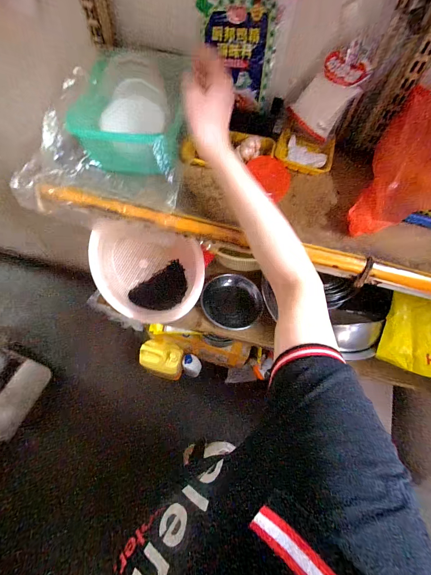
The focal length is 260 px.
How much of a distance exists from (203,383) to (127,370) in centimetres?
46.1

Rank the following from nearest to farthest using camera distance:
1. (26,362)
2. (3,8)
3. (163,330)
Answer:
1. (3,8)
2. (163,330)
3. (26,362)

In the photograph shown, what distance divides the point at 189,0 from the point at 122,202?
0.391 metres

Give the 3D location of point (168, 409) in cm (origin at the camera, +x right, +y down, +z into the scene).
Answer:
(-24.5, 62.7, 132.0)

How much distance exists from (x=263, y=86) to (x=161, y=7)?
23.3cm

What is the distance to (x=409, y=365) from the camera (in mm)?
588

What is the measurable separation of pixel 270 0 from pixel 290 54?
0.286ft

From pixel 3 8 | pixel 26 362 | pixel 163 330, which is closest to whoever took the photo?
pixel 3 8

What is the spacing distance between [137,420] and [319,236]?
133.1 cm

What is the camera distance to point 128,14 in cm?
48.6

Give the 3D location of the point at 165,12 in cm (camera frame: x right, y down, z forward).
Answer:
(-9.6, -51.9, 47.9)

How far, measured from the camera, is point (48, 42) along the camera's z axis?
0.575 metres

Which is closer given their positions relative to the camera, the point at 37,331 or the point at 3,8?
the point at 3,8

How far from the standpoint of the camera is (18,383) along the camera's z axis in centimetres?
111.1

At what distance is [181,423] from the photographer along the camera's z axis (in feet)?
4.224

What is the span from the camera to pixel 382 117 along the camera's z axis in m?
0.503

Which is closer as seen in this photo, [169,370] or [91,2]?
[91,2]

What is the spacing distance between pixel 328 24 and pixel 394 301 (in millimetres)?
552

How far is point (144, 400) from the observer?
137.8cm

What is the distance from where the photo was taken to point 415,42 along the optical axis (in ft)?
1.357

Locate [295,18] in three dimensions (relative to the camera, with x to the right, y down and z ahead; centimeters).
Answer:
(14.5, -48.8, 46.4)

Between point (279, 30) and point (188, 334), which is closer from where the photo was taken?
point (279, 30)

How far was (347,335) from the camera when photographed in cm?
62.8
